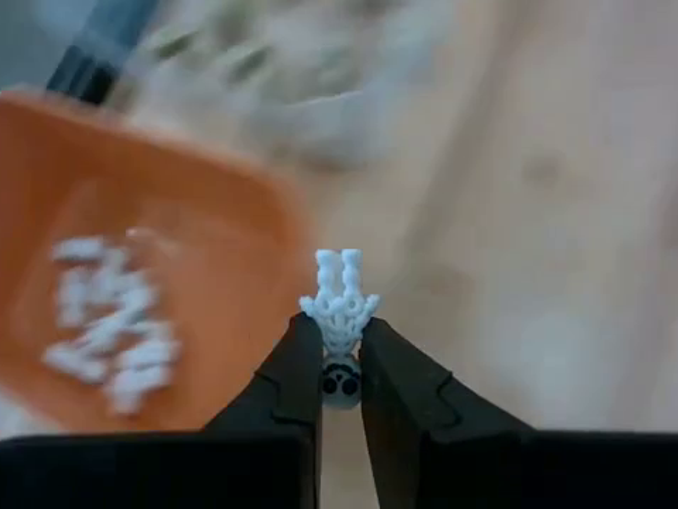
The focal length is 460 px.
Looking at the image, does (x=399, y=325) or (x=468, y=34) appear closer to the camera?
(x=399, y=325)

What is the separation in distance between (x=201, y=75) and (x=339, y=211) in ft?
0.404

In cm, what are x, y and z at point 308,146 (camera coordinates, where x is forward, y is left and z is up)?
(26.6, 1.8, 6.3)

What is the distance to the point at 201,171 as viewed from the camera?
198 millimetres

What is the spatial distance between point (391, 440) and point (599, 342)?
17.9 cm

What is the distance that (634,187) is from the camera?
23.4 cm

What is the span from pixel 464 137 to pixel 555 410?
14.3cm

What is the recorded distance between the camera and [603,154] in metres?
0.240

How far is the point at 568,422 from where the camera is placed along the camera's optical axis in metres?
0.214

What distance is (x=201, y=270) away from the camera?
25.6cm

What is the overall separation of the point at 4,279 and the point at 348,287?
9.71 inches

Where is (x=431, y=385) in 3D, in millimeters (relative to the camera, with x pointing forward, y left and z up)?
(73, -14, -21)

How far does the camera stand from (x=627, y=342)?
0.218m

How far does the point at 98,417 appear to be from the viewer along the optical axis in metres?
0.221

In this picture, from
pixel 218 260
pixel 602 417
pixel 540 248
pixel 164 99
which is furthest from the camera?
pixel 164 99

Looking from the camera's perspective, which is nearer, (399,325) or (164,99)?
(399,325)

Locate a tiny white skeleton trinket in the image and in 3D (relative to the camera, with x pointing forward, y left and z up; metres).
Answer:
(339, 300), at (0.109, 0.000, -0.011)

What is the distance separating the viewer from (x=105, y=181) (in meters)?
0.276
